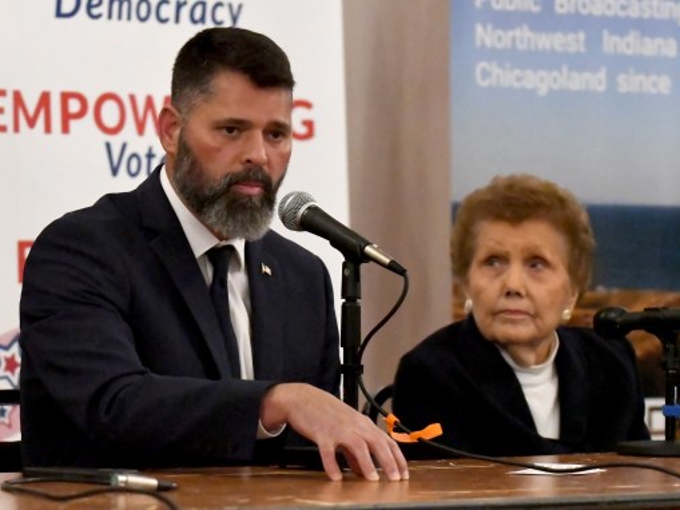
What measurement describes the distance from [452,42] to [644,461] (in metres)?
4.01

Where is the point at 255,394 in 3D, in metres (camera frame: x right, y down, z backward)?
(-0.15, 0.24, -5.06)

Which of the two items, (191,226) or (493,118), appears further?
(493,118)

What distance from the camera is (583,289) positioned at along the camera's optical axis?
309 inches

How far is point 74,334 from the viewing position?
18.1 feet

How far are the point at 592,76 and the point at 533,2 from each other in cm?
38

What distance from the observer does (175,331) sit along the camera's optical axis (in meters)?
5.91

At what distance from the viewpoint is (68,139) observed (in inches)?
330

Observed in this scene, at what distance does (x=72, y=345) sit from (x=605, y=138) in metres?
5.21

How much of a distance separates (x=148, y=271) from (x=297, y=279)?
79 centimetres

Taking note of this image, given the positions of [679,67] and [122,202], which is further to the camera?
[679,67]

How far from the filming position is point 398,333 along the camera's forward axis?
10031 millimetres

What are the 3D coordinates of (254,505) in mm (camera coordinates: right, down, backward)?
(-119, 347, -4031)

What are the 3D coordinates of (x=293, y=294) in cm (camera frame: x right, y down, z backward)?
(-11, 9, -662)

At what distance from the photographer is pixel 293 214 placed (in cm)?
552

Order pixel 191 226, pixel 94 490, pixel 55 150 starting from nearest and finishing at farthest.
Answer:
pixel 94 490
pixel 191 226
pixel 55 150

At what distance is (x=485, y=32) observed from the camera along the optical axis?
395 inches

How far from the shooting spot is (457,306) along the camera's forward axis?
9992mm

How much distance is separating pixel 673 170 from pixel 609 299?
1.86 ft

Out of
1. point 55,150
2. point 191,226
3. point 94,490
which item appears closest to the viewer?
point 94,490

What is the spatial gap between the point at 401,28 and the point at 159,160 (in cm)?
171

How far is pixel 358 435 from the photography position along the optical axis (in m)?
4.73

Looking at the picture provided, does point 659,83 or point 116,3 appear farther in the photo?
point 659,83
